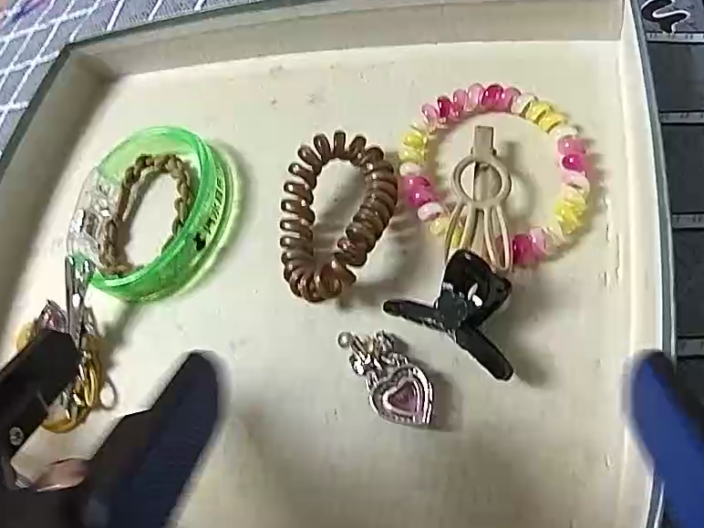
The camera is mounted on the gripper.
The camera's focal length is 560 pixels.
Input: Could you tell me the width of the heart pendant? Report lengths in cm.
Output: 1.9 cm
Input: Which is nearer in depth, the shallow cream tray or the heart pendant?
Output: The shallow cream tray
